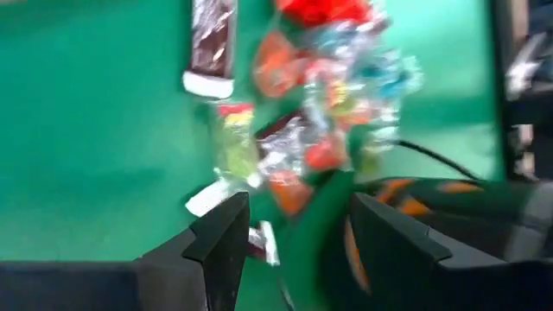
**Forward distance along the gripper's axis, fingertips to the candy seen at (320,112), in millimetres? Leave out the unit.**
106

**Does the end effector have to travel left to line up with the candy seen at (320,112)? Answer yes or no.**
No

